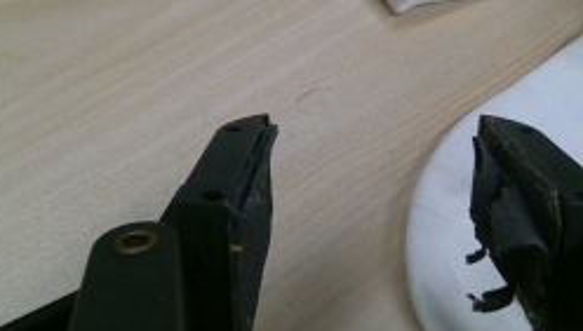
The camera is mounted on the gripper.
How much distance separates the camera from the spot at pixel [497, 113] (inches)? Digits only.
6.3
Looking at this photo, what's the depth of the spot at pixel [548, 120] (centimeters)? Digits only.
16.0
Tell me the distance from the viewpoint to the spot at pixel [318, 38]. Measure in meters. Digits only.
0.170
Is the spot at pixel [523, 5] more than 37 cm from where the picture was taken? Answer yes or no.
No
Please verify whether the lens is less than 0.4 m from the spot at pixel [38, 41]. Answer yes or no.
Yes
